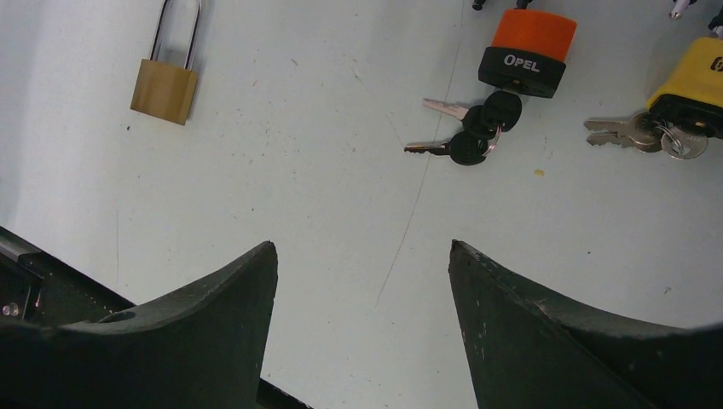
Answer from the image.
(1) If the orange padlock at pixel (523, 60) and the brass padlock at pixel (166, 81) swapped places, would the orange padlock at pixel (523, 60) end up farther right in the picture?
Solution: No.
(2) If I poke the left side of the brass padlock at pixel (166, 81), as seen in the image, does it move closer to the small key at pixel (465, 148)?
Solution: Yes.
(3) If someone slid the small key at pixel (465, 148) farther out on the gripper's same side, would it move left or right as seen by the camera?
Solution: Right.
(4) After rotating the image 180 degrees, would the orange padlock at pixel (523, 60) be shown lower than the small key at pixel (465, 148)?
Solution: Yes.
